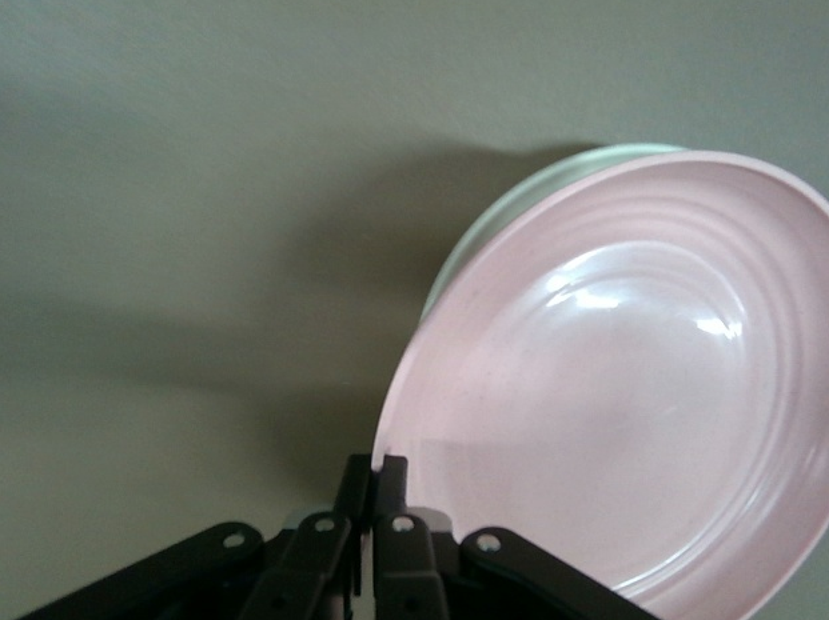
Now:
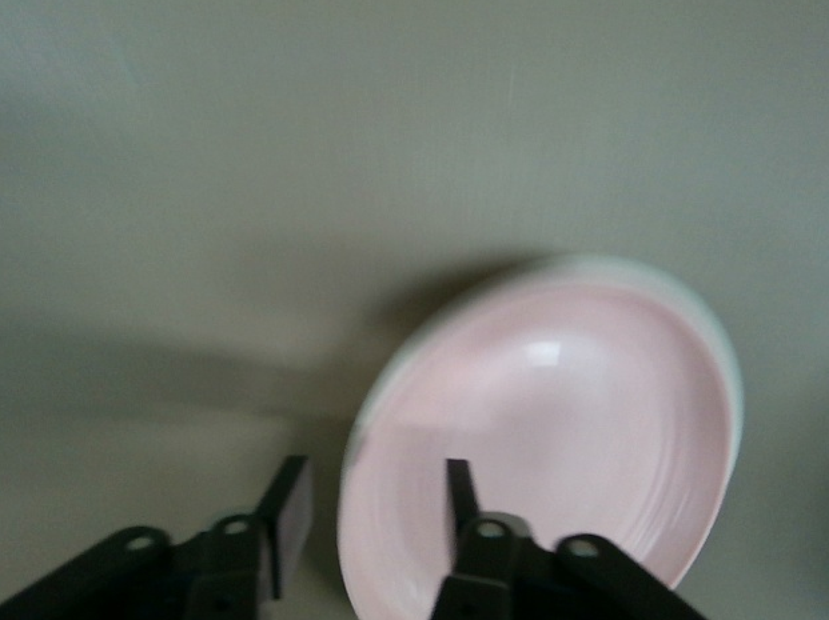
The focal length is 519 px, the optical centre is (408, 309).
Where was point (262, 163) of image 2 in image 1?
[353, 43]
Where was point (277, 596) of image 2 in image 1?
on the gripper
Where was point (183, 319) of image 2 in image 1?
[282, 191]
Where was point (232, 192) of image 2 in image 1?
[326, 71]
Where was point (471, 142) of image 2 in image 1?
[546, 21]
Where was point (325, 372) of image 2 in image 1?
[406, 246]
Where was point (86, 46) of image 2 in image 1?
out of view
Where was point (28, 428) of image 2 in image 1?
[153, 288]
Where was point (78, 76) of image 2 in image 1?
out of view
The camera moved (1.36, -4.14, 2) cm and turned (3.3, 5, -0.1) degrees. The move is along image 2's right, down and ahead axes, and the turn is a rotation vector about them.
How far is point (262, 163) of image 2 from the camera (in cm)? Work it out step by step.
Match in image 1: (353, 43)
Lens distortion: small
Corrected for the turn = (353, 43) rotated by (-3.3, -5, 0.1) degrees = (309, 76)
Parallax in y = 76 − 163 = -87 px
Pixels from centre = 76 − 309 = -233 px
Depth = (focal length × move down − pixels from centre × move ahead) / parallax = (519 × (-4.14) − (-233) × 2) / (-87) = (-2148.66 − (-466)) / (-87) = -1682.66 / (-87) = 19.3 cm
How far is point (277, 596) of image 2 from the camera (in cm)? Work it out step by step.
Match in image 1: it moves with the camera, so can't triangulate
Depth by eye ≈ 12.8 cm
